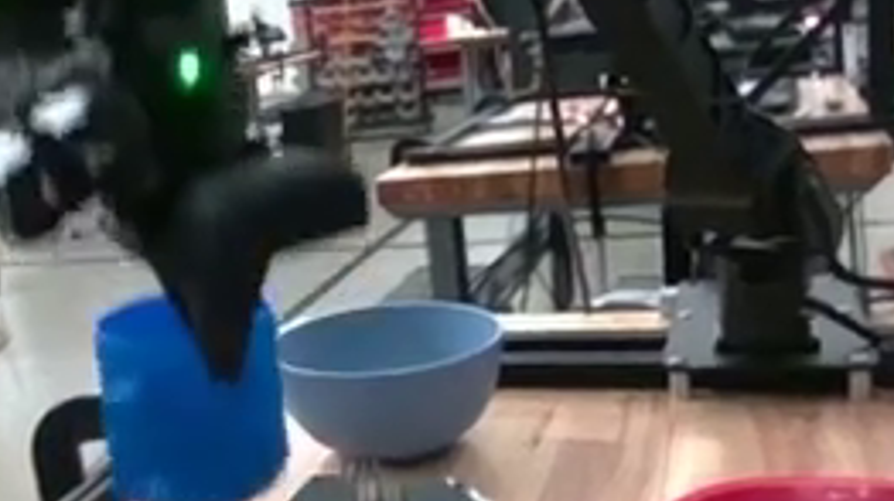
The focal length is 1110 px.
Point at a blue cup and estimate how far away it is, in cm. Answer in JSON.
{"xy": [189, 424], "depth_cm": 50.7}
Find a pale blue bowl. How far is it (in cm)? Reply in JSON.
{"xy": [370, 383], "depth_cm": 65.4}
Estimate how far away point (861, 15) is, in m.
1.829
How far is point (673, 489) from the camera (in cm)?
61.0
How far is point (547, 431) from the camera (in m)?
0.713
